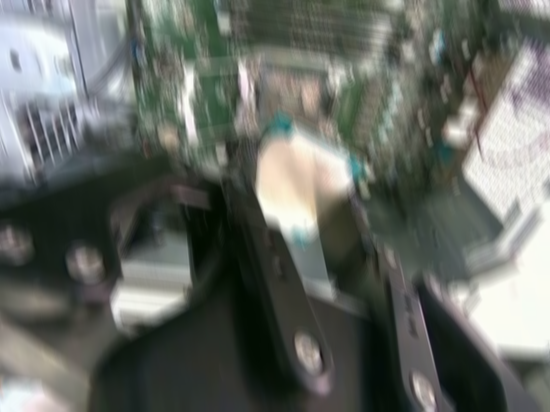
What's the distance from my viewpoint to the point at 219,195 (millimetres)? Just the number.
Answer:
109
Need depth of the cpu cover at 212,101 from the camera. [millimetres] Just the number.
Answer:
316
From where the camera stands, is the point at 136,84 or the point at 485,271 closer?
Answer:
point at 485,271
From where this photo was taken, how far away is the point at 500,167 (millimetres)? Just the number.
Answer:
262
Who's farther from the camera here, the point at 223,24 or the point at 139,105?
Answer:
point at 139,105
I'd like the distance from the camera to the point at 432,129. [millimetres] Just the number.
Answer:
322
